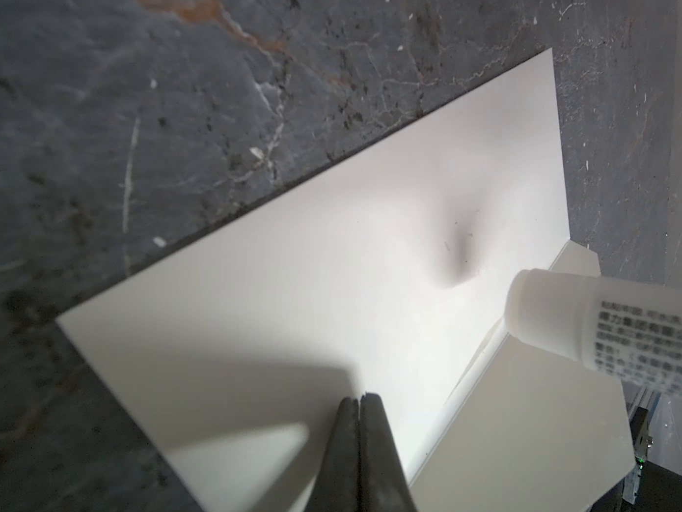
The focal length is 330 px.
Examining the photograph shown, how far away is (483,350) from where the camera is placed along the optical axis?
0.469ft

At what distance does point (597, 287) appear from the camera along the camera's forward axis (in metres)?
0.088

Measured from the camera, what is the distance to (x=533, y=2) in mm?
150

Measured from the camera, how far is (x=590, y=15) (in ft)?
0.657

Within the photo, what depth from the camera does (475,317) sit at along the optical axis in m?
0.136

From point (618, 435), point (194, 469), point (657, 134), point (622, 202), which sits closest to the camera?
point (194, 469)

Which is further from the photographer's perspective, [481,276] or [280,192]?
[481,276]

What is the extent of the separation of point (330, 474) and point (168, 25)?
3.58 inches

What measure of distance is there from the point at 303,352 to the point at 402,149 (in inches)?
2.55

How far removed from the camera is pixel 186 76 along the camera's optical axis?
0.218 ft

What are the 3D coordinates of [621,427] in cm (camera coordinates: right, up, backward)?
(10.3, -5.9, -11.9)

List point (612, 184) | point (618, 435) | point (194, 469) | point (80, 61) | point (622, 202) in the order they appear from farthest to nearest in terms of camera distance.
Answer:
1. point (622, 202)
2. point (612, 184)
3. point (618, 435)
4. point (194, 469)
5. point (80, 61)

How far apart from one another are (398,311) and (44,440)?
8.5 centimetres

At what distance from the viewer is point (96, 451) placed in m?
0.066

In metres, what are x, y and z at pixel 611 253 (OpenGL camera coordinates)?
(0.235, 0.002, -0.271)

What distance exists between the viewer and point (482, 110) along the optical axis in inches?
5.10

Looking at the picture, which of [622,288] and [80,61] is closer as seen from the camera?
[80,61]

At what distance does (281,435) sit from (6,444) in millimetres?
51

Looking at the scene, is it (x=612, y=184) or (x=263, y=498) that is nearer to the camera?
(x=263, y=498)

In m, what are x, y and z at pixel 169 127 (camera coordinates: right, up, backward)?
(-0.034, 0.024, -0.066)

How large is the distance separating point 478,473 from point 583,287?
2.92 inches

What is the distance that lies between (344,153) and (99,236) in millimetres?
59

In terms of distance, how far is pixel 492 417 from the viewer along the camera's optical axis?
0.132m
